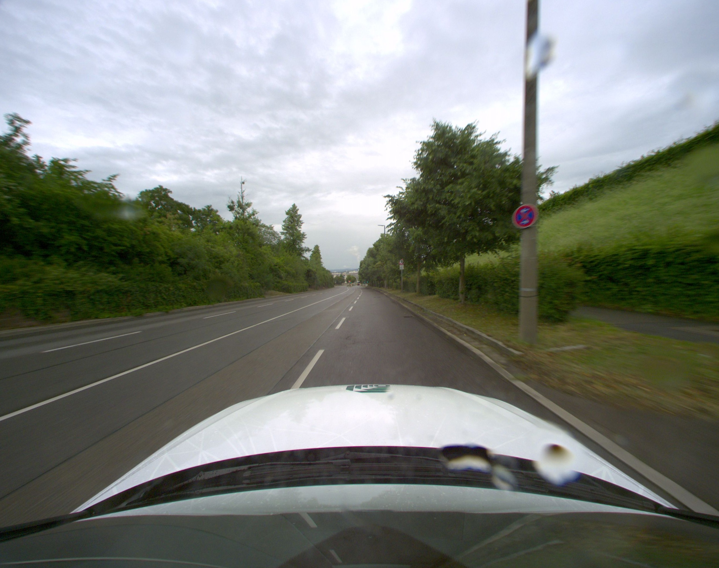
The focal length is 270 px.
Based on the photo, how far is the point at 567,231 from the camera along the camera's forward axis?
48.7 feet

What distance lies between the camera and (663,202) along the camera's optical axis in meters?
12.2

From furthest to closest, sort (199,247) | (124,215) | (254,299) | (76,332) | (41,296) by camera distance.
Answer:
1. (254,299)
2. (199,247)
3. (124,215)
4. (41,296)
5. (76,332)

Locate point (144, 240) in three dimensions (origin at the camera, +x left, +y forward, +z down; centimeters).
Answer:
(1234, 1510, -229)

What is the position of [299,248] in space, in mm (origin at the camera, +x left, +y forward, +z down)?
(13224, 54901, -6899)

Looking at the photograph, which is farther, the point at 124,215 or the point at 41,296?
the point at 124,215

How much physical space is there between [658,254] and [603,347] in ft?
16.0

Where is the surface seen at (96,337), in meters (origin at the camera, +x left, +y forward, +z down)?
(7.80, 7.84, 1.60)

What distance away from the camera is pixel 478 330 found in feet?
21.7

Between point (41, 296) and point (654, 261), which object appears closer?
point (654, 261)

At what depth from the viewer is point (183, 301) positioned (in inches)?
657

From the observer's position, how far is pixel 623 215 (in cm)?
1362

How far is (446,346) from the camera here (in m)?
6.37

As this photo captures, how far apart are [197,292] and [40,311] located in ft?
28.3

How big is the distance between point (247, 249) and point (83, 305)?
22658mm

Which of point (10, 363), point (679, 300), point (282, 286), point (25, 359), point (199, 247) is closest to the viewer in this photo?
point (10, 363)

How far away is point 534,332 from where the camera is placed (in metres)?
5.80

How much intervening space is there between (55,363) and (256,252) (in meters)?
29.9

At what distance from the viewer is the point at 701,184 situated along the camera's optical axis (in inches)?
429

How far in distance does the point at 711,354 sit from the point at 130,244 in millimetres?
19844

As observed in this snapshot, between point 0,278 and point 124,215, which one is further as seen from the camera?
point 124,215

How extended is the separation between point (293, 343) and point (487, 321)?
5359mm

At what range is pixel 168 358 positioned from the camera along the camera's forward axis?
558 centimetres
